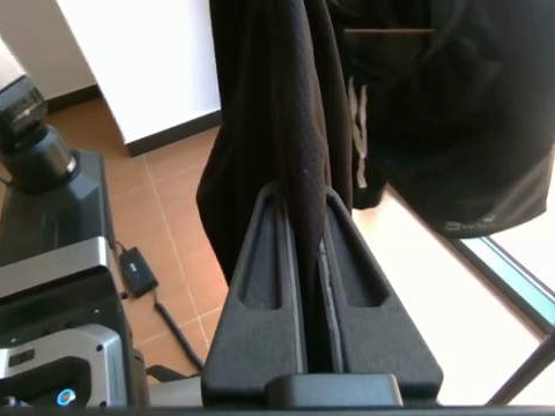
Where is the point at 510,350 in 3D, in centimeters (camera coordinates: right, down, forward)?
(69.4, 42.6, 111.4)

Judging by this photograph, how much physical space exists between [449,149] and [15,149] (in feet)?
1.991

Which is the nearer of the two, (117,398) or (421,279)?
(117,398)

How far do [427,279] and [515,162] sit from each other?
0.859 m

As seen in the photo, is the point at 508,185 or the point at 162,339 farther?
the point at 162,339

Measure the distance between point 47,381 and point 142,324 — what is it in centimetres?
99.9

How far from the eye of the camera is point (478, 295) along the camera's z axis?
1.240 metres

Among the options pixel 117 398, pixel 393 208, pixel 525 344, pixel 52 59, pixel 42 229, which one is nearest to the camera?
pixel 117 398

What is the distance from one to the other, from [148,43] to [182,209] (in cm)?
78.6

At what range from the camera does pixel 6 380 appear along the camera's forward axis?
0.368 m

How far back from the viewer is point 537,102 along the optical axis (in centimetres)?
47.1

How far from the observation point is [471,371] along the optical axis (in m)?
1.091

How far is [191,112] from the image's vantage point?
2.005m

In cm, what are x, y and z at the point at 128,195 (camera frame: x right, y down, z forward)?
(-72.1, -5.8, 178.3)

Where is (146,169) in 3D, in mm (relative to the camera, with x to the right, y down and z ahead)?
(-678, -199, 1903)

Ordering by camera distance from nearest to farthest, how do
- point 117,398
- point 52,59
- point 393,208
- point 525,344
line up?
point 117,398 < point 525,344 < point 393,208 < point 52,59

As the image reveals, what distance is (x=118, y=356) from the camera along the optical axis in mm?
391

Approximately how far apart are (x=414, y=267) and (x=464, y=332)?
0.870 ft

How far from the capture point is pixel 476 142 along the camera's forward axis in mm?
530

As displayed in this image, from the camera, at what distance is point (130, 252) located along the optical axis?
1491 millimetres

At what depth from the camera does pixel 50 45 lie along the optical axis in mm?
2197

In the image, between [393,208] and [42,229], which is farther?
[393,208]

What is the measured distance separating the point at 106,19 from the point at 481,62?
1608 mm
